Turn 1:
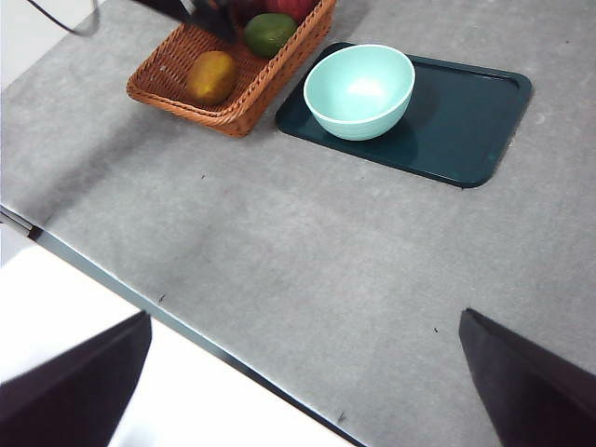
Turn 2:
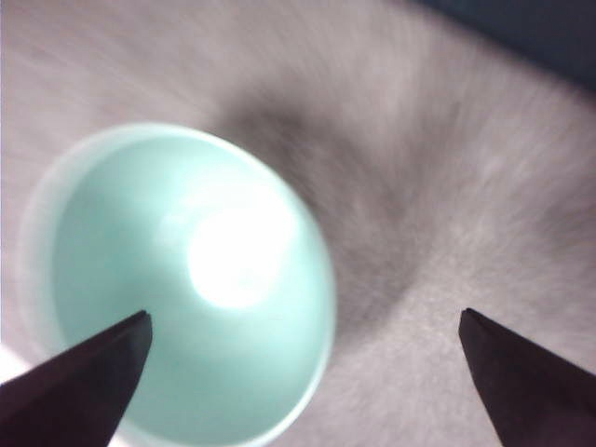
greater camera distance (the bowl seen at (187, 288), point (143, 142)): The bowl seen at (187, 288).
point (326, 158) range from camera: 0.181 m.
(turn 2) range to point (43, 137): 0.219 m.
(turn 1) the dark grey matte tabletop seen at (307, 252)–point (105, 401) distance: 0.330 m.
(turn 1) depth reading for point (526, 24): 0.521 m.
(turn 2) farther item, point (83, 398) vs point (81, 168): Point (81, 168).
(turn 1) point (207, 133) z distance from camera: 0.554 m.
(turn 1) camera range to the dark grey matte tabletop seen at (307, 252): 0.427 m.
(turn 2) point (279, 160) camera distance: 0.187 m.
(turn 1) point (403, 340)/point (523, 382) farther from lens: Point (403, 340).
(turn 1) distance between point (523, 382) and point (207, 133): 0.518 m.
